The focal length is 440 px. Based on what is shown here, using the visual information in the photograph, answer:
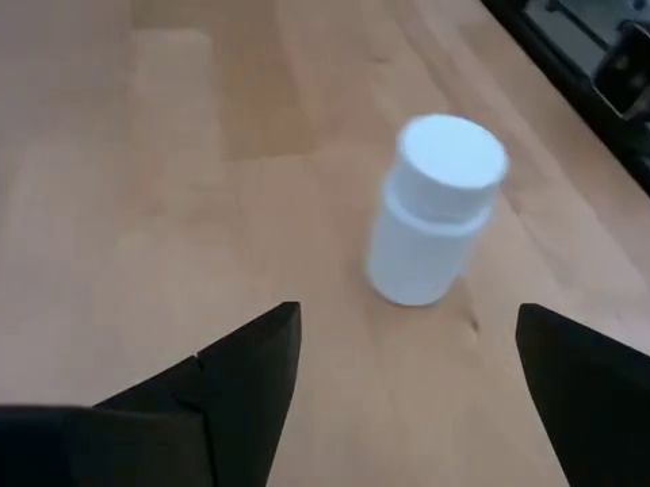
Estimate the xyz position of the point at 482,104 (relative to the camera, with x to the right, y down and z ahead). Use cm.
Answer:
(12.0, -10.5, 32.4)

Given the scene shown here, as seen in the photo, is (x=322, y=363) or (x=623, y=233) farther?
(x=623, y=233)

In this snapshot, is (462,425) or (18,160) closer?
(462,425)

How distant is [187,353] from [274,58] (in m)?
0.216

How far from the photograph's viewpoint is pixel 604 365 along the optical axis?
0.224 ft

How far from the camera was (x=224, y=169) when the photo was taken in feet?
0.794

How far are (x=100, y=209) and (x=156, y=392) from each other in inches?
7.18

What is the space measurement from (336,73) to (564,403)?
0.276 m

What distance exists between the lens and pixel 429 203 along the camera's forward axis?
157 mm

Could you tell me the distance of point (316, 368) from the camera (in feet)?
0.632

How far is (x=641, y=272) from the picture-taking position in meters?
0.240

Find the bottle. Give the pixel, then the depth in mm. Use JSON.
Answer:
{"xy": [434, 210], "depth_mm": 159}

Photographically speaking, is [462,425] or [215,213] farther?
[215,213]

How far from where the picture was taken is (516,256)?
24.1cm

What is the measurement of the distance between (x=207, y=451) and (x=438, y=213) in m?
0.120

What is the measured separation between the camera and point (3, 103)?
251 millimetres

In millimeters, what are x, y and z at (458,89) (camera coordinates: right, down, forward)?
(102, -117, 327)

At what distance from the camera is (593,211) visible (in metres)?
0.269
